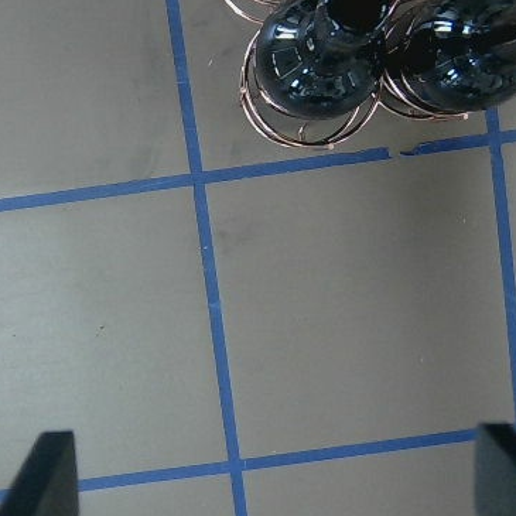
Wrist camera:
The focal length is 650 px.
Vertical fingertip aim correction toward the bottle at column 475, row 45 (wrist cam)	up
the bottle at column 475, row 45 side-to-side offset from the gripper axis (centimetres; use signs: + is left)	-11.6
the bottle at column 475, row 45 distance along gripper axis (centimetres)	18.2
